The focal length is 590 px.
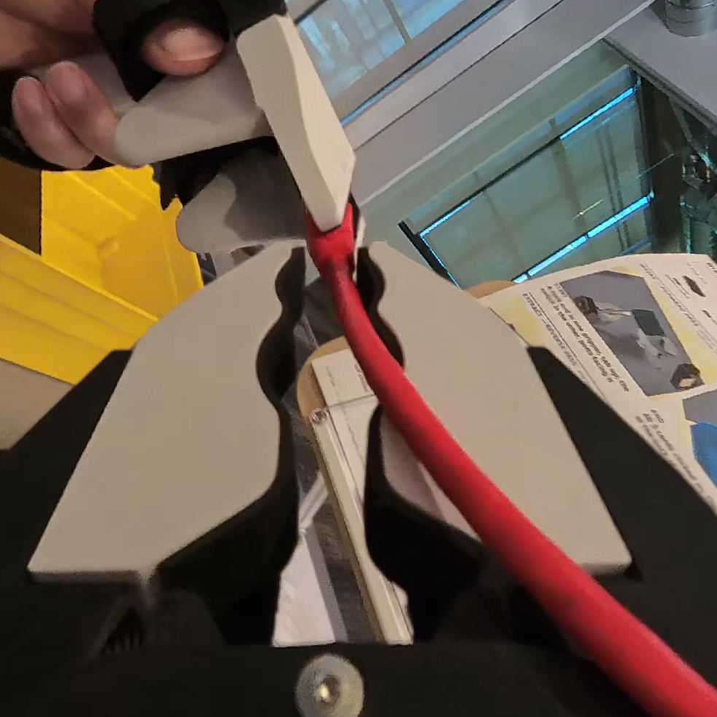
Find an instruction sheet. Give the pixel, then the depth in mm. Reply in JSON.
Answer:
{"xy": [698, 417], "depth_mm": 459}

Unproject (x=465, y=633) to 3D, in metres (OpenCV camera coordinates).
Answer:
(0.010, 0.026, 0.062)

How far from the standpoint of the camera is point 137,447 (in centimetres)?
7.9

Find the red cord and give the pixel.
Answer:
(461,471)

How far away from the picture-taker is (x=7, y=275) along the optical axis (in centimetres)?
33.9

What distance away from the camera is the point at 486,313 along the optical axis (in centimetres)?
10.5

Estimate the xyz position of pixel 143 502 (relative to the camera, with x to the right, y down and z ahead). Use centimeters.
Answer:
(-2.6, 1.7, 7.3)

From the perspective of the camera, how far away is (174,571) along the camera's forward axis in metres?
0.07

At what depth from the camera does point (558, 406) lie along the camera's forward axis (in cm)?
8.8

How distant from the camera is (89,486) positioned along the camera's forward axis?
0.07 meters

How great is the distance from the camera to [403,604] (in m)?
0.41

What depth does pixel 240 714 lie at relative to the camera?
5.3cm
